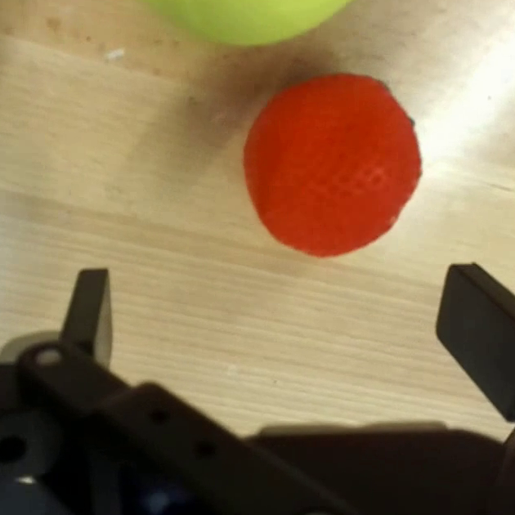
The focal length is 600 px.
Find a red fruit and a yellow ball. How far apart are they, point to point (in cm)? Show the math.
Red fruit: at (332, 158), depth ≈ 13.2 cm
Yellow ball: at (241, 10), depth ≈ 11.3 cm
Gap across the image ≈ 3.3 cm
Depth gap = 13.2 - 11.3 = 1.9 cm
Total distance = √(gap across the image² + depth gap²) = √(3.3² + 1.9²) = 3.8 cm
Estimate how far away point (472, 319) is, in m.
0.142
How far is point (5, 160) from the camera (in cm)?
17.3
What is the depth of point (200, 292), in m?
0.198
